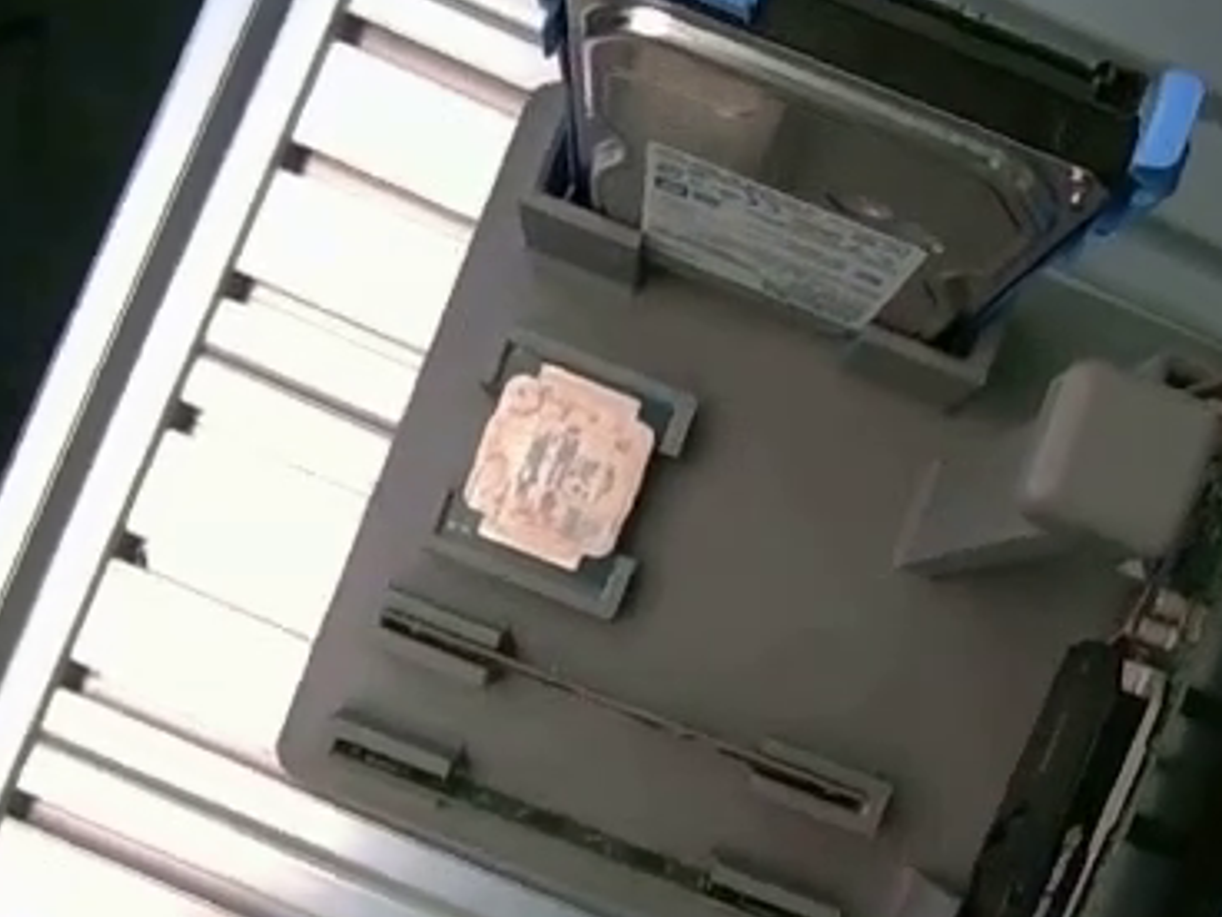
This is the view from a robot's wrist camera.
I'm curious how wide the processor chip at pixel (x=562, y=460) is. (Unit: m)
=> ~0.044 meters
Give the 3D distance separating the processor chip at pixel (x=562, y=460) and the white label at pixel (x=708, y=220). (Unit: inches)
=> ~3.1 inches
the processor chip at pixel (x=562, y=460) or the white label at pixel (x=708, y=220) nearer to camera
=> the white label
